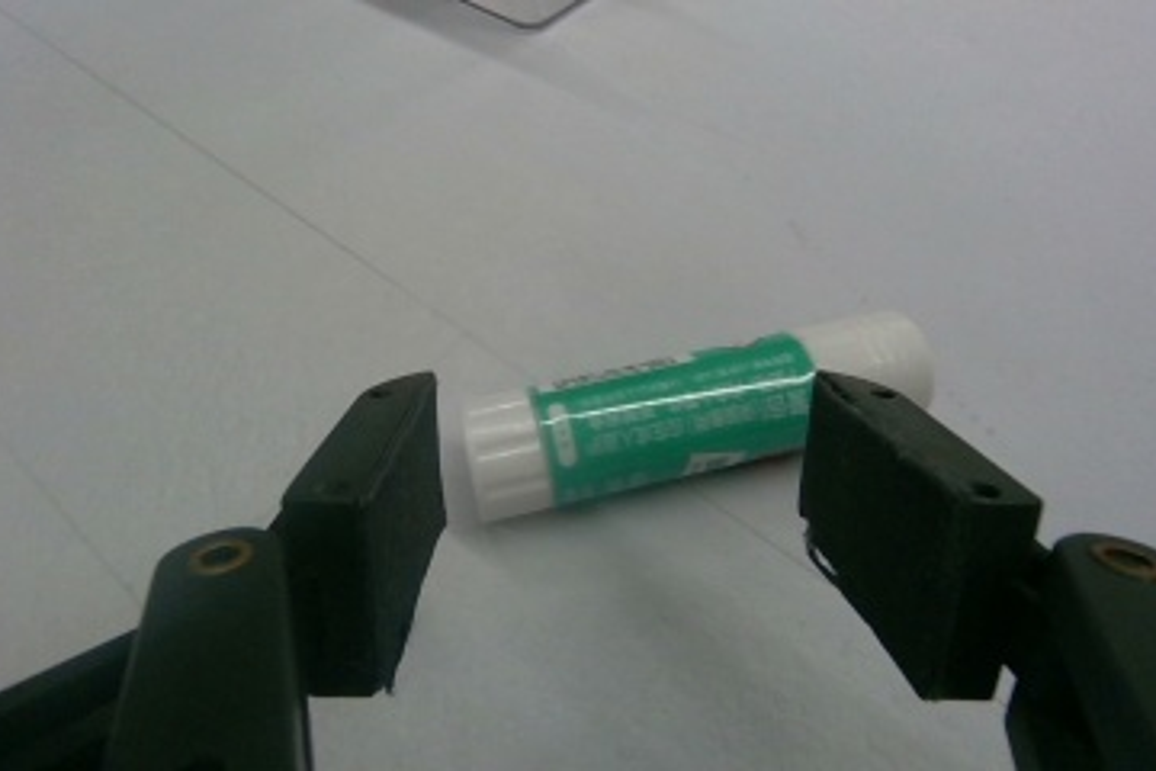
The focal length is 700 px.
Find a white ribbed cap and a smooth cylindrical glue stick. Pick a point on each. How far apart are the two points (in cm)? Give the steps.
White ribbed cap: at (871, 345), depth ≈ 14.5 cm
Smooth cylindrical glue stick: at (582, 438), depth ≈ 13.5 cm
Difference across the image ≈ 6.3 cm
Depth difference = 14.5 - 13.5 = 1.0 cm
Total distance = √(difference across the image² + depth difference²) = √(6.3² + 1.0²) = 6.4 cm
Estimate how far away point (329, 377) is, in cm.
17.2
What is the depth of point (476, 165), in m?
0.215
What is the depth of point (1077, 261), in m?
0.190
